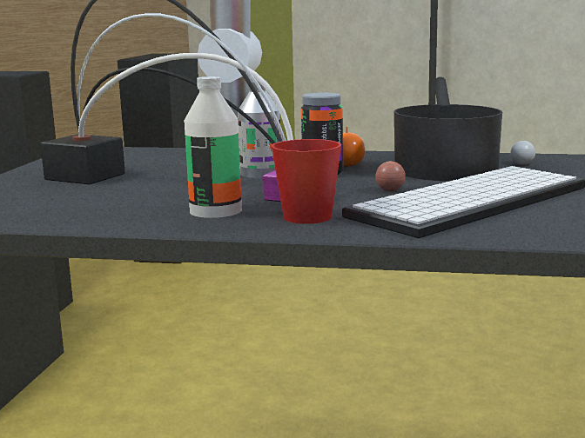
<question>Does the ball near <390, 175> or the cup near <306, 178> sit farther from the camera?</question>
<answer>The ball.</answer>
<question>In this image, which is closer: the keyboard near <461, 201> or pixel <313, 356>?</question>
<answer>The keyboard near <461, 201>.</answer>
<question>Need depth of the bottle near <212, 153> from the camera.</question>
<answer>Approx. 100 centimetres.</answer>
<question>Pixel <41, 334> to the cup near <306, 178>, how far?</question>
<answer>Approx. 165 centimetres.</answer>
